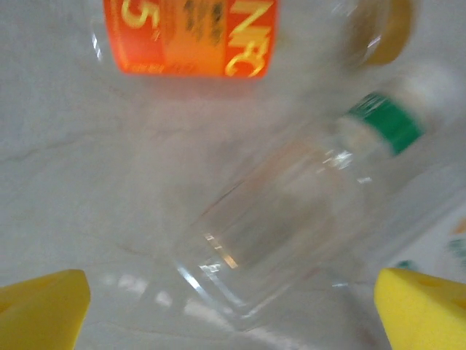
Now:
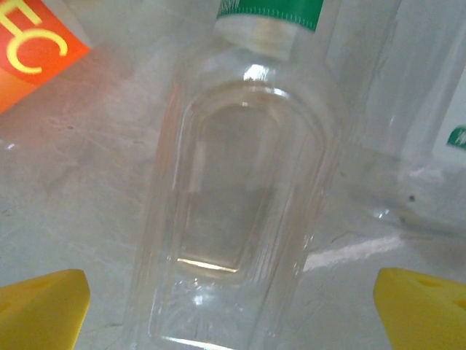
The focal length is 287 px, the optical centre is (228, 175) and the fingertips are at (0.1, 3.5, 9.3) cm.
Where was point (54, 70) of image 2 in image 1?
[236, 78]
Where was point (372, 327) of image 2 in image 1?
out of view
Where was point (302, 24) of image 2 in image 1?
[390, 148]
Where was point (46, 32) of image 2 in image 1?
[256, 63]
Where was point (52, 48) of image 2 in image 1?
[249, 70]
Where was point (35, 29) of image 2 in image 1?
[254, 59]
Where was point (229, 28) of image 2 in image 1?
[345, 124]
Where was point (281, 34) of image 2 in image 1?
[370, 144]
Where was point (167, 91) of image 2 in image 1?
[276, 126]
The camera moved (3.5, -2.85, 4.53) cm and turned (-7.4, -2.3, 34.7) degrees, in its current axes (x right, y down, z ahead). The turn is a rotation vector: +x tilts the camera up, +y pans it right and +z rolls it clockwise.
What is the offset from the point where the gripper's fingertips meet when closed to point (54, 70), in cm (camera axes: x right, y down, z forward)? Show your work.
Same point in image 1: (236, 78)
Lens distortion: small
Without the rotation = (236, 78) rotated by (7.4, 2.3, -34.7) degrees = (177, 47)
Shift in x = 177 - 54 = 123 px
Pixels from centre = 177 - 228 = -51 px
Depth = (focal length * move right - pixels from centre * move ahead) / shift = (287 * 3.5 - (-51) * 4.53) / 123 = (1004.5 - (-231.03)) / 123 = 1235.53 / 123 = 10.0 cm
Right of the camera = (x - centre x) * depth / focal length = (54 - 228) * 10.0 / 287 = -6.1 cm
Down from the camera = (y - centre y) * depth / focal length = (70 - 175) * 10.0 / 287 = -3.7 cm
From the fingertips = (right, down, depth) - fingertips = (-6.1, -3.7, 10.0) - (0.1, 3.5, 9.3) = (-6.2, -7.2, 0.7) cm
Between the fingers? no
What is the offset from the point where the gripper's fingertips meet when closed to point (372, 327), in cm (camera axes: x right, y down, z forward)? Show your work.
Same point in image 1: out of view, so can't triangulate
Depth by eye ~ 15.8 cm
Right of the camera = (x - centre x) * depth / focal length = (372 - 228) * 15.8 / 287 = 7.9 cm
Down from the camera = (y - centre y) * depth / focal length = (327 - 175) * 15.8 / 287 = 8.4 cm
From the fingertips = (right, down, depth) - fingertips = (7.9, 8.4, 15.8) - (0.1, 3.5, 9.3) = (7.8, 4.9, 6.5) cm
Between the fingers? no
